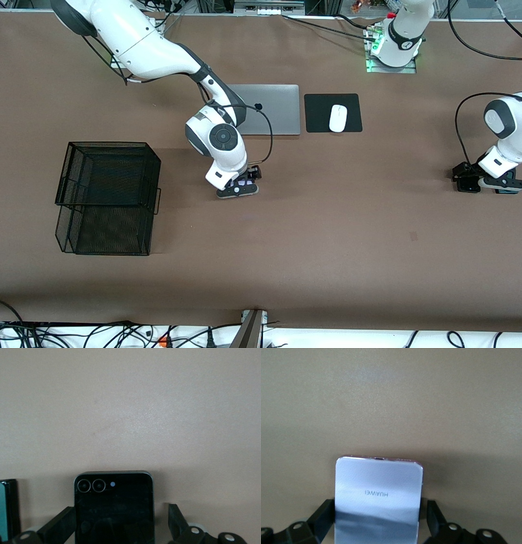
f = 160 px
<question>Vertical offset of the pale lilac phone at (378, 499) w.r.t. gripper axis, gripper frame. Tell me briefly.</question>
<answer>0.019 m up in the tool frame.</answer>
